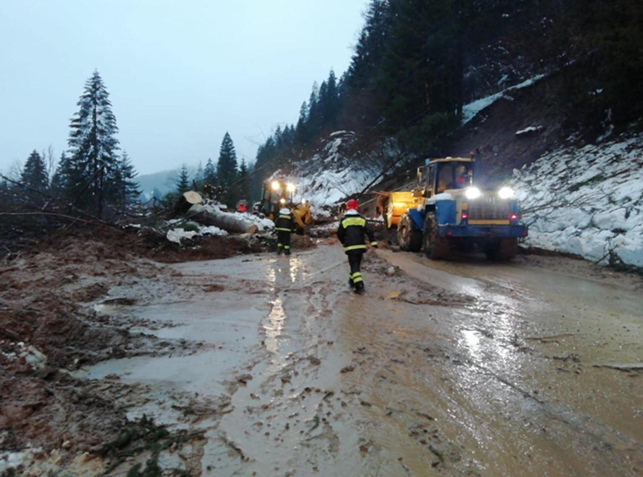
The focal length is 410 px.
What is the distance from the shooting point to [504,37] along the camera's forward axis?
69.7 feet

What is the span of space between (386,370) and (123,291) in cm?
509

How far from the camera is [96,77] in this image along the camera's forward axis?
3077 centimetres

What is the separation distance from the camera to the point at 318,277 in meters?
8.66

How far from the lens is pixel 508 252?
10.1m

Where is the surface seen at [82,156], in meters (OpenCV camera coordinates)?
(-17.33, -5.96, 29.61)

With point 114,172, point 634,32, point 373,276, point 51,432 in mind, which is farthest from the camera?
point 114,172

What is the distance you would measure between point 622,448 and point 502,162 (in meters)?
17.8

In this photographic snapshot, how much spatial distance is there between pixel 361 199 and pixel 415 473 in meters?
27.0

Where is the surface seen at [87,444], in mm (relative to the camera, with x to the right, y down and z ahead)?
(-1490, 1311, 2596)

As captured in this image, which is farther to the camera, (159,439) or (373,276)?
(373,276)

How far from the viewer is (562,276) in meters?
8.35

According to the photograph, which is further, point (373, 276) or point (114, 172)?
point (114, 172)

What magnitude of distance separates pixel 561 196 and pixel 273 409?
11.8m

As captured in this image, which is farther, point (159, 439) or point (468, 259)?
point (468, 259)

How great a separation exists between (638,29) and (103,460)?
47.3 feet

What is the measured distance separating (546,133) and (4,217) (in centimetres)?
1955

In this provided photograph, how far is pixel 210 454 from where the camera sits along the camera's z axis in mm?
2625

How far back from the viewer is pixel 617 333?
4.88m

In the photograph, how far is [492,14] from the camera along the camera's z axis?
83.3 feet

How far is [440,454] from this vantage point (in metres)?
2.64

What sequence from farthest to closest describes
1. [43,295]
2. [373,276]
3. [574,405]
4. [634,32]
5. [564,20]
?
[564,20] → [634,32] → [373,276] → [43,295] → [574,405]

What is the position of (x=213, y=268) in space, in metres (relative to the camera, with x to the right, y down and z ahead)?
(-2.68, 0.74, 10.17)
